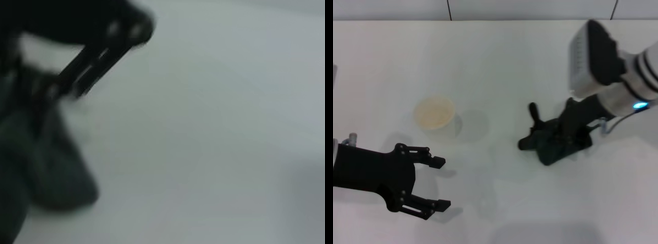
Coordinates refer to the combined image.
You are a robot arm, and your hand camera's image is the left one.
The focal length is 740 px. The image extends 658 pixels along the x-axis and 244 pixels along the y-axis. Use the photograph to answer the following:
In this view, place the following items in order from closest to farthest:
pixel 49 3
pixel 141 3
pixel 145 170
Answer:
pixel 49 3 → pixel 145 170 → pixel 141 3

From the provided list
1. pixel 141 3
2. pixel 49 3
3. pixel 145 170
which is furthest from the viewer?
pixel 141 3

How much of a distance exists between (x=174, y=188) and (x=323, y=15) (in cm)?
23.2

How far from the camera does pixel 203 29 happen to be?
1.685ft

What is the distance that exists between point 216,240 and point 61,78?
0.11 meters

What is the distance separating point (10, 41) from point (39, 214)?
0.09 m

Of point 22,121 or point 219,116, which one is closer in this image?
point 22,121

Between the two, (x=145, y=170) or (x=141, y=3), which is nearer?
(x=145, y=170)

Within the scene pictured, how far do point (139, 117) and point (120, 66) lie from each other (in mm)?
48

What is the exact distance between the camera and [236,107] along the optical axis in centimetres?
45.4

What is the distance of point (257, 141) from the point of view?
0.43m

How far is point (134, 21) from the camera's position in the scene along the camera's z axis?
13.82 inches

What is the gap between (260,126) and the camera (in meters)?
0.45

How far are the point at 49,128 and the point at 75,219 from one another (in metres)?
0.05

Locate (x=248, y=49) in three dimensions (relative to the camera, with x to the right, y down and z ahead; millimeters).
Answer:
(58, -49, 506)

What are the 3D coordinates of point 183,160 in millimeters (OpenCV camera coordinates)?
(12, 21, 409)

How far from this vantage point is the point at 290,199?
0.40 meters

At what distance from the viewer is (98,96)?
0.43 metres

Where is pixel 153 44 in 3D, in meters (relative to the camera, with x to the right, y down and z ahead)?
(-0.006, -0.051, 0.488)

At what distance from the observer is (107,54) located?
36.4 centimetres

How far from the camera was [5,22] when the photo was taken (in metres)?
0.34

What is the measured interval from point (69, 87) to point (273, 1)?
0.23m
